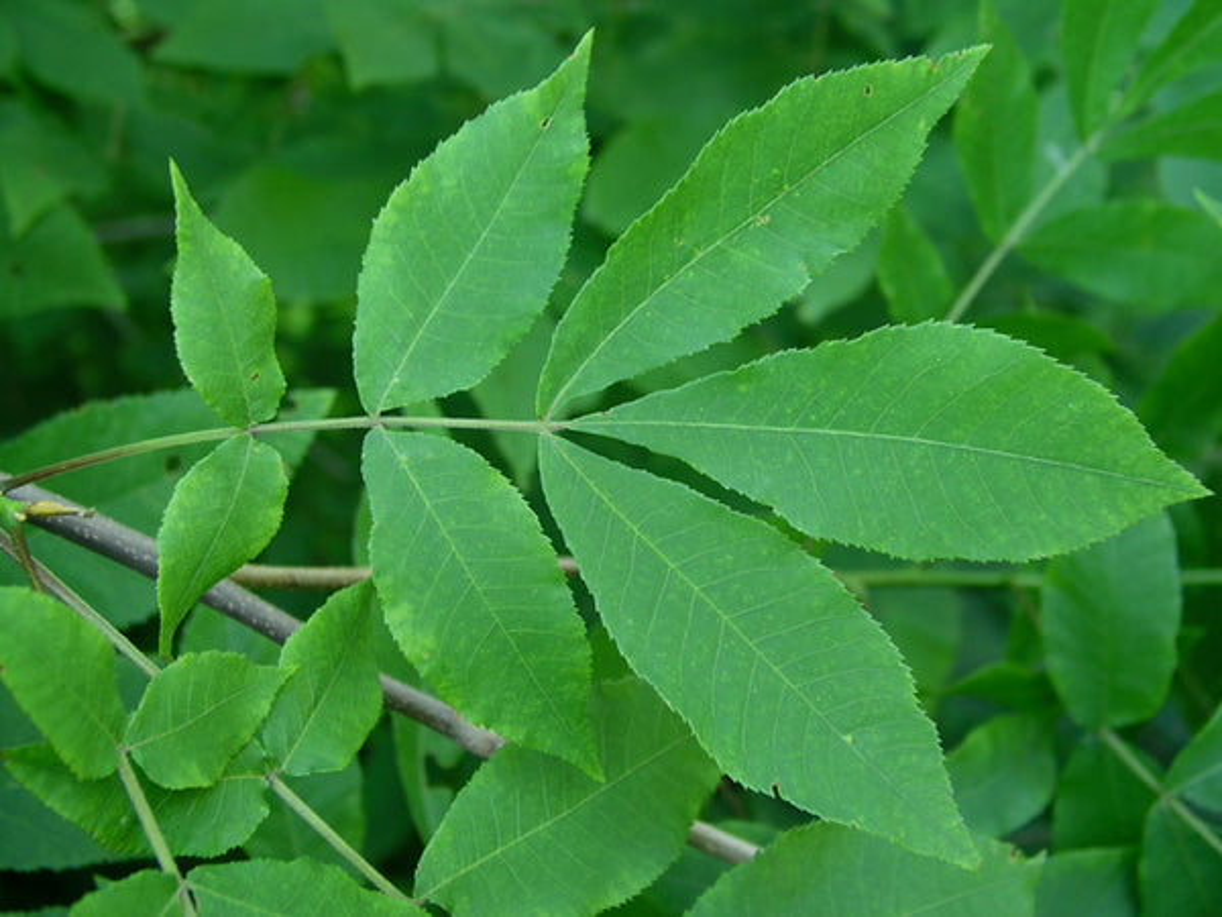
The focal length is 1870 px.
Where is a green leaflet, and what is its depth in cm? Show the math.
Pixel: (917, 447)
Endpoints: (575, 422), (1198, 490)
Size in the image = √((1198 − 575)² + (490 − 422)²) = 627 px
True size ≈ 12.5 cm
Distance = focal length × true size / size in the image = 1870 × 12.5 / 627 = 37.3 cm
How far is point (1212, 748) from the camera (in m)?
0.47
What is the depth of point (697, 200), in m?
0.38
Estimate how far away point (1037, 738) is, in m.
0.51
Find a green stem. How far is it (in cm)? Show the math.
Pixel: (1023, 225)
Endpoints: (948, 320), (1100, 129)
Size in the image = √((1100 − 948)² + (320 − 129)²) = 244 px
True size ≈ 7.0 cm
Distance = focal length × true size / size in the image = 1870 × 7.0 / 244 = 53.6 cm
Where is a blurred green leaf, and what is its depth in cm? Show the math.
Pixel: (1115, 624)
Endpoints: (1094, 728), (1131, 526)
Size in the image = √((1131 − 1094)² + (728 − 526)²) = 205 px
True size ≈ 5.5 cm
Distance = focal length × true size / size in the image = 1870 × 5.5 / 205 = 50.2 cm
